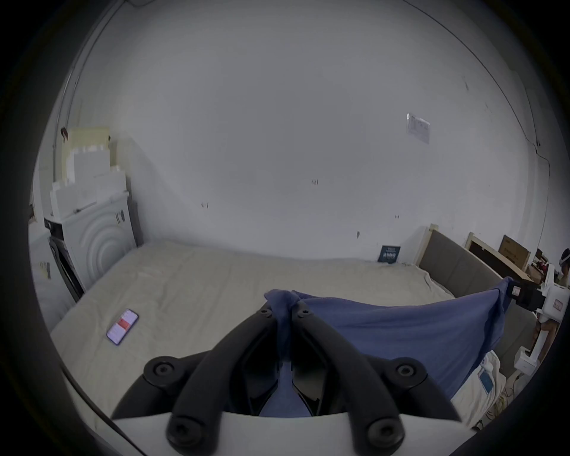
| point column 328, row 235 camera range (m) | 1.036 |
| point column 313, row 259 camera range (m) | 1.063 |
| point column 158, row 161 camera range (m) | 0.847 |
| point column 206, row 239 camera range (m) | 1.048 |
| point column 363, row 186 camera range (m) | 0.923 |
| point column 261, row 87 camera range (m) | 0.707 |
